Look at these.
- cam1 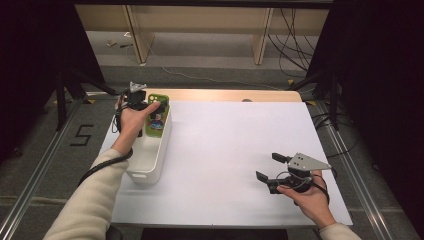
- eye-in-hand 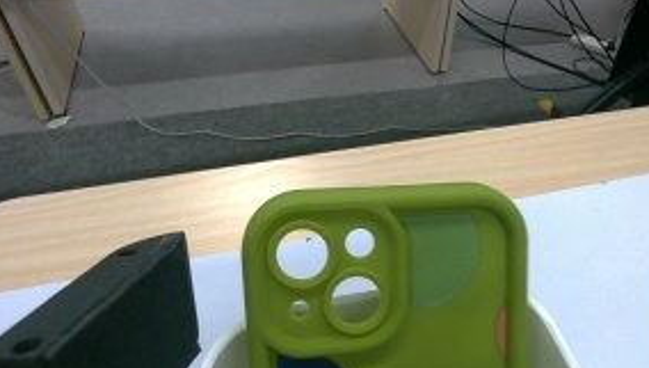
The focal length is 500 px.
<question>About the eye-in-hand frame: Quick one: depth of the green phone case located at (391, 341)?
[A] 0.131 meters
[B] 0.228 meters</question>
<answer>A</answer>
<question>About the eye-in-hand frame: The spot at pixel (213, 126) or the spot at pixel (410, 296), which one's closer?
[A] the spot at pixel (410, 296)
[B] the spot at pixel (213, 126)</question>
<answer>A</answer>
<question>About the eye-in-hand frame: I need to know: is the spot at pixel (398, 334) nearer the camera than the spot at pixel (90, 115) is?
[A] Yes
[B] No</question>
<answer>A</answer>
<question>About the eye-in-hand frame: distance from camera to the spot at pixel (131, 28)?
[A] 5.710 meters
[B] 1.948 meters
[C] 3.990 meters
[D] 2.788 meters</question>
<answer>B</answer>
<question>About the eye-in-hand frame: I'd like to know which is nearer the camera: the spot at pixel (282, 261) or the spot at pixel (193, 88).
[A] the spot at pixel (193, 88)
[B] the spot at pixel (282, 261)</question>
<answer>B</answer>
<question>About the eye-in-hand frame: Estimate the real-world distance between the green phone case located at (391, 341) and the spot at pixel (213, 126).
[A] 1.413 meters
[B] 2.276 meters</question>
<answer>A</answer>
